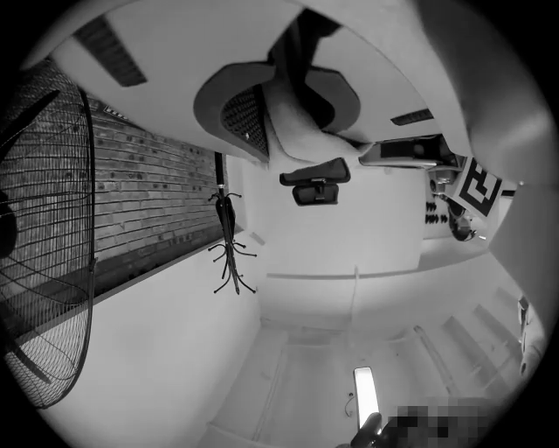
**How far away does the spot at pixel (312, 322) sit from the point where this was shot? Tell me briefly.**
Roughly 1.85 m from the viewpoint.

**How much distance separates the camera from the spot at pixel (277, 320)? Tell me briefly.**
Its depth is about 2.00 m.

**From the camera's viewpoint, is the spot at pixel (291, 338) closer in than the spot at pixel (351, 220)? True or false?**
false

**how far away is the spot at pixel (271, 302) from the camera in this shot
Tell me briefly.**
It's 1.95 m away.

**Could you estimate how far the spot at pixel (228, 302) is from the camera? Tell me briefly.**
Its depth is about 1.21 m.

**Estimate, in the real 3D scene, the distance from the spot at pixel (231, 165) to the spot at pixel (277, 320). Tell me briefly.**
Around 2.52 m.

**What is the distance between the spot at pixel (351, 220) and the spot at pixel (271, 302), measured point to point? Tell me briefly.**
roughly 1.72 m

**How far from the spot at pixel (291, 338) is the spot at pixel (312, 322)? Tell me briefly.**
About 0.46 m.

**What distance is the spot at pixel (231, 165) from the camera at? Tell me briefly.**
The spot at pixel (231, 165) sits about 1.53 m away.

